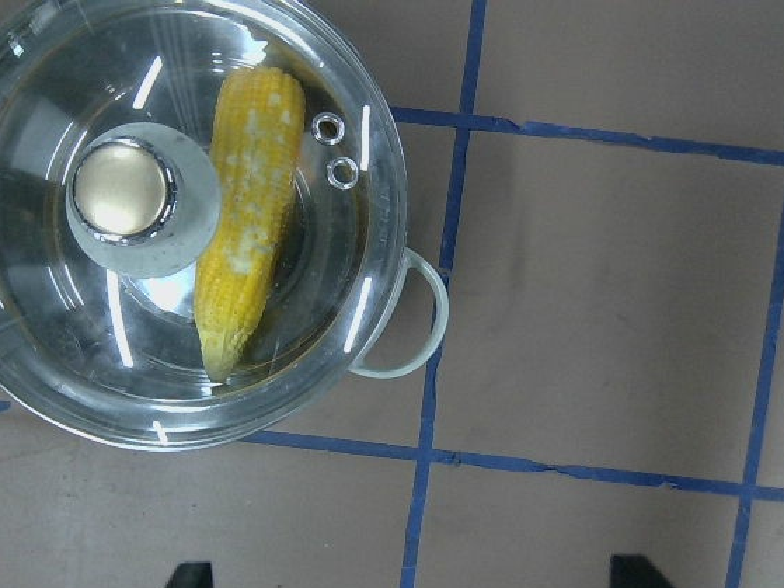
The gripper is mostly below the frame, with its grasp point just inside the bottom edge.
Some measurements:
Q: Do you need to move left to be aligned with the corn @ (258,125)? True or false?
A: True.
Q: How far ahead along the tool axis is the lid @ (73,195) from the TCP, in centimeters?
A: 12.3
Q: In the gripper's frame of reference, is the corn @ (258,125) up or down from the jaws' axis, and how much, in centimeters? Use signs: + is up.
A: 15.1
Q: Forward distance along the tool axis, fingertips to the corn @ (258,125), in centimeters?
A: 21.9
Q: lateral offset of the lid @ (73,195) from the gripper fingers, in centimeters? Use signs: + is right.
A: -13.1
